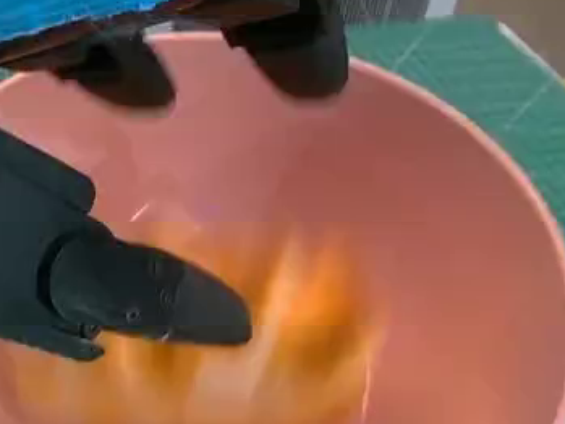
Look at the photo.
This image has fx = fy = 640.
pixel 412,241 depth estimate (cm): 23
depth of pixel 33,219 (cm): 9
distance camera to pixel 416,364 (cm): 21
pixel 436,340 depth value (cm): 21
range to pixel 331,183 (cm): 25
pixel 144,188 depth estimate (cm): 24
